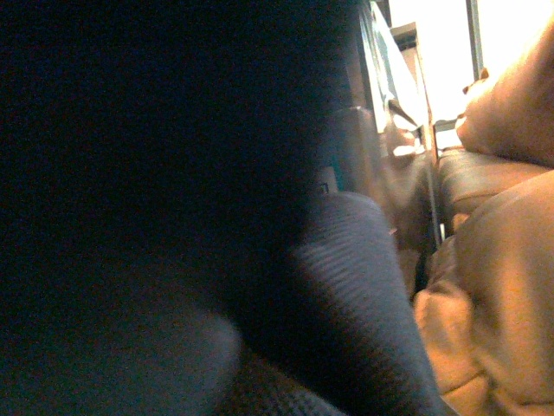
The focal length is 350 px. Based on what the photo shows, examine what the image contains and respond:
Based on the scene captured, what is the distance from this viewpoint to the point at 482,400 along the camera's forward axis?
5.28 inches

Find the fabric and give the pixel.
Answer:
(173,198)

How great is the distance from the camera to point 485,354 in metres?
0.141
